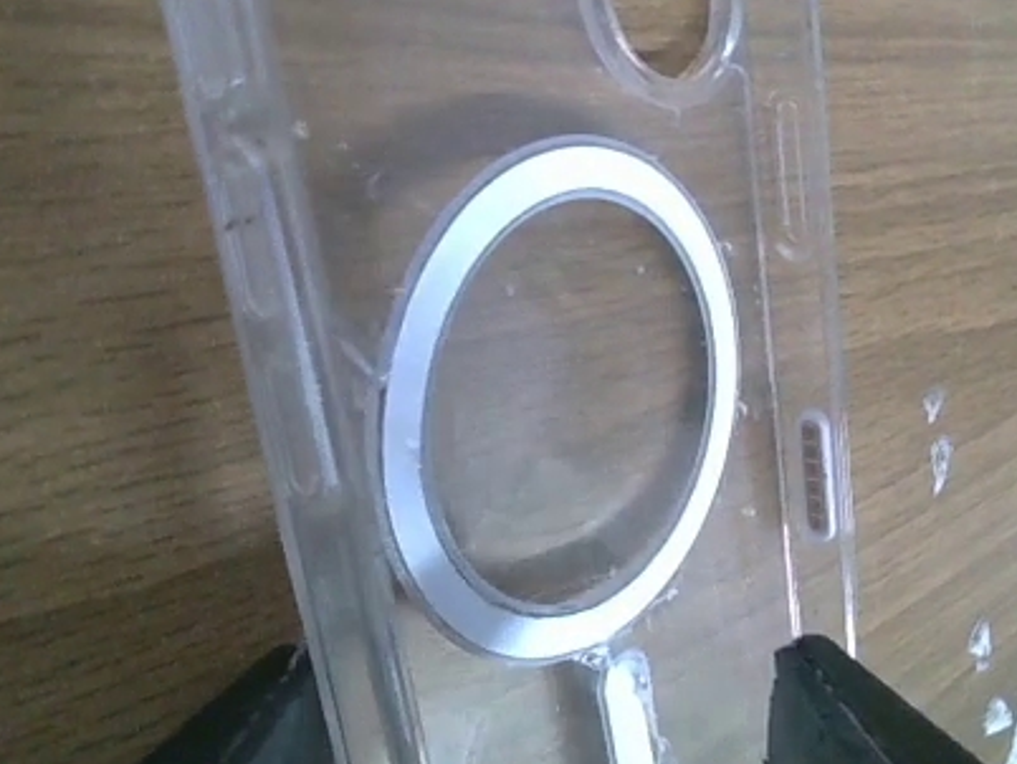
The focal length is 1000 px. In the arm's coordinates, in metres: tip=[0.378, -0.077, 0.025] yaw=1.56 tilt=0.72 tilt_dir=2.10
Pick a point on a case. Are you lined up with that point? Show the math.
Case: pixel (532, 284)
Where the gripper would land if lowered straight down: (470, 656)
Gap right in the image ≈ 0.010 m
Gap up in the image ≈ 0.039 m
Image right, in the arm's axes = (cos(yaw), sin(yaw)) = (cos(1.56), sin(1.56)) = (0.011, 1.000)
Image up, in the arm's axes = (-sin(yaw), cos(yaw)) = (-1.000, 0.011)
Move = gap right × image right + gap up × image up = 0.010 × (0.011, 1.000) + 0.039 × (-1.000, 0.011) = (-0.039, 0.010) m
Goal = tip + move = (0.378, -0.077) + (-0.039, 0.010) = (0.339, -0.067) m
Length of the move = √((-0.039)² + 0.010²) = 0.040 m
Lined up (within 0.02 m)? 0.040 ≥ 0.02, so no
